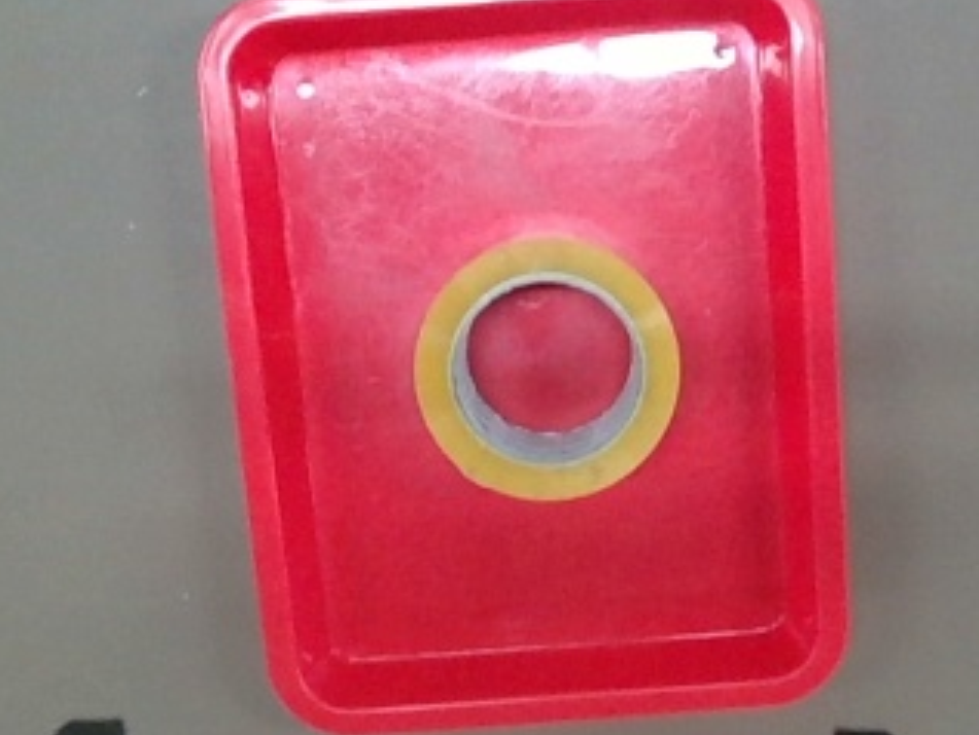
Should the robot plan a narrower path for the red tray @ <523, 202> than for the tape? No.
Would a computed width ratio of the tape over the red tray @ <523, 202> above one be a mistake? Yes.
